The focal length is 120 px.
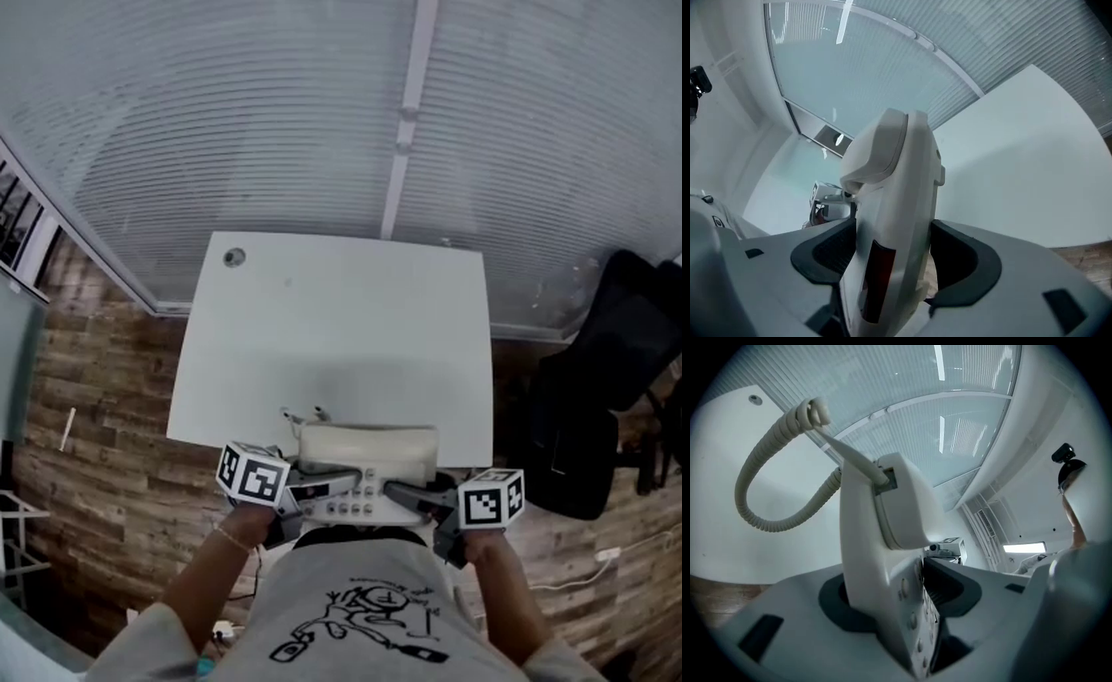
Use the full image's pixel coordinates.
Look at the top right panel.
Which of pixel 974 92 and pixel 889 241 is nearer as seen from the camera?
pixel 889 241

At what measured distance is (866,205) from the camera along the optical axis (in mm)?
107

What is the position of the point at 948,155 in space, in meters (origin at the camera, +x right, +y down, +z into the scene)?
(0.203, -0.053, 0.480)

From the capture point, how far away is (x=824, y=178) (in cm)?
166.0

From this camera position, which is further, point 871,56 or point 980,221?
point 871,56

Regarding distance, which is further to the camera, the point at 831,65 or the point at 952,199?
the point at 831,65

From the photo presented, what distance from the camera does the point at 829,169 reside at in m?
1.733

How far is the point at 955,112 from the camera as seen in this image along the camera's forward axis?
1.906 ft

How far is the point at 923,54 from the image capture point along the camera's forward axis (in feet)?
1.256

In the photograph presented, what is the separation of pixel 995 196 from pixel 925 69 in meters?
0.581

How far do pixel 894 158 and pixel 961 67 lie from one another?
1.950ft

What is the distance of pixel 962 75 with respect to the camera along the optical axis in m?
0.405

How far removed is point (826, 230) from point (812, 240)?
0.016m

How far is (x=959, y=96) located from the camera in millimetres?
501

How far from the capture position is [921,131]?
0.091 metres

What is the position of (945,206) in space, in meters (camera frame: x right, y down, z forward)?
(0.147, 0.127, 0.369)

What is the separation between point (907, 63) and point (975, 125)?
0.422 meters
